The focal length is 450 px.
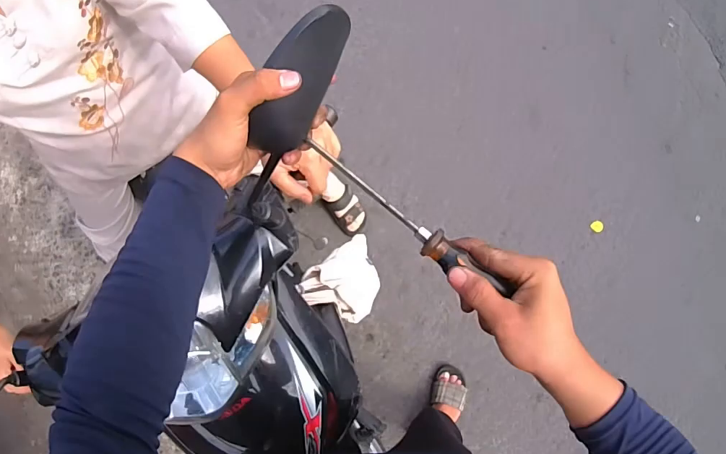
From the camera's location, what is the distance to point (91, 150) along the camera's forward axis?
64.7 cm

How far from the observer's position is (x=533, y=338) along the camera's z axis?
31.2 cm

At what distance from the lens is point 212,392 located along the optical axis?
513mm

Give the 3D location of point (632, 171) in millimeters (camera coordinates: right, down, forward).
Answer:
(1050, -192, 1492)

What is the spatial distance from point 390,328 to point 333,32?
119.3 cm

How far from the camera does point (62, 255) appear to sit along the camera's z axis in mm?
1435

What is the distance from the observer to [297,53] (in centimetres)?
31.0

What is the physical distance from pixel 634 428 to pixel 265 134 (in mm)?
395

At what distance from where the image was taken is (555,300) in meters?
0.323

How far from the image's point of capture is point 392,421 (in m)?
1.335

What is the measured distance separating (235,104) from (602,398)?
14.34 inches

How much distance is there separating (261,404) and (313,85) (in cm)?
48.3

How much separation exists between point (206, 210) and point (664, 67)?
6.740ft

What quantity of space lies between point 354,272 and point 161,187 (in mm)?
627

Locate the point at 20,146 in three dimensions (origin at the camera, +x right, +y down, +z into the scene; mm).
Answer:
(-1546, -334, 1555)

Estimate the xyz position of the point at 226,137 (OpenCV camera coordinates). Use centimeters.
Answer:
(-10.2, -6.6, 31.9)

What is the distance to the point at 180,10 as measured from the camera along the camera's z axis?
0.499 meters

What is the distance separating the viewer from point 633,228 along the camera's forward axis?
56.85 inches
